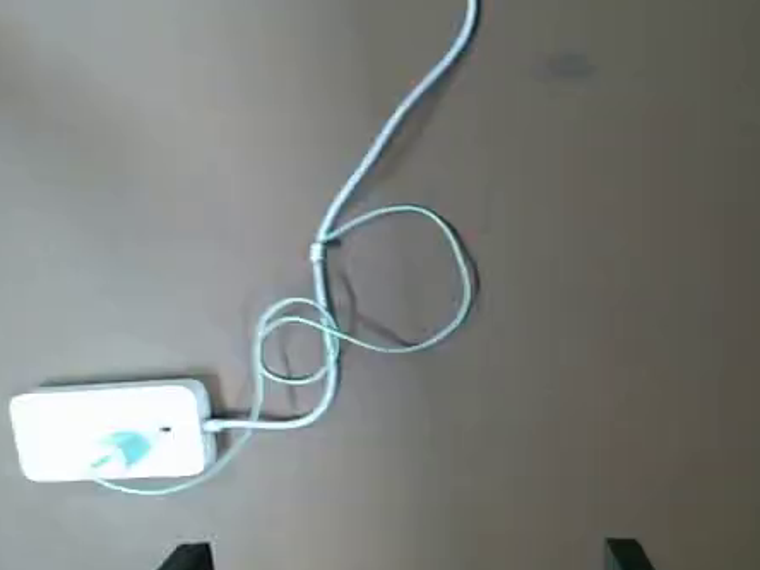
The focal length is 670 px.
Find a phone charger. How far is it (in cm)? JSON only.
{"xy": [105, 430], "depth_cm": 62.2}
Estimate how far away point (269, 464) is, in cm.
64.6
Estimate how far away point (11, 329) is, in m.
0.643
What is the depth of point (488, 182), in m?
0.587
